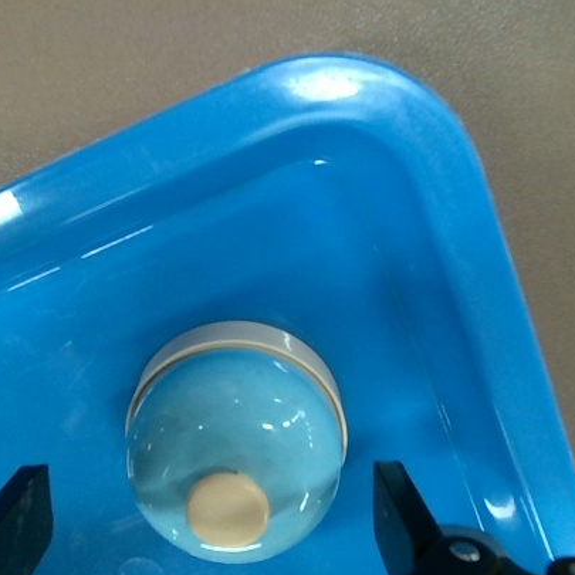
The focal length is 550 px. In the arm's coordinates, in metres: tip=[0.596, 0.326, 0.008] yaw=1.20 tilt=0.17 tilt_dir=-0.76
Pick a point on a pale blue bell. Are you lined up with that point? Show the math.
Pale blue bell: at (233, 443)
Spot straight below the gripper: (211, 473)
Error right in the picture ≈ 0.009 m
Error up in the picture ≈ 0.027 m
Picture right, in the arm's axes = (cos(yaw), sin(yaw)) = (cos(1.20), sin(1.20)) = (0.362, 0.932)
Picture up, in the arm's axes = (-sin(yaw), cos(yaw)) = (-0.932, 0.362)
Move = error right × picture right + error up × picture up = 0.009 × (0.362, 0.932) + 0.027 × (-0.932, 0.362) = (-0.022, 0.018) m
Goal = tip + move = (0.596, 0.326) + (-0.022, 0.018) = (0.574, 0.344) m
Length of the move = √((-0.022)² + 0.018²) = 0.028 m
Lined up (within 0.02 m)? 0.028 ≥ 0.02, so no
